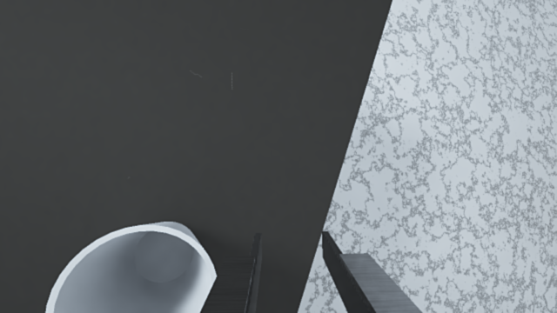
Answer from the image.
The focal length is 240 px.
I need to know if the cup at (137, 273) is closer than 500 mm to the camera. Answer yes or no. yes
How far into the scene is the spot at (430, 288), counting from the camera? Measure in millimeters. 1070
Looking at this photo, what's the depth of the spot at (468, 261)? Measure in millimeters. 1157
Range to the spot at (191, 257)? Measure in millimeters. 221
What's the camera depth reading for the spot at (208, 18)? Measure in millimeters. 257
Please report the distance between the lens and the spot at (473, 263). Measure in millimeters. 1165
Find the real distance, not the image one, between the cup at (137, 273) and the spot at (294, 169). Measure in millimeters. 172
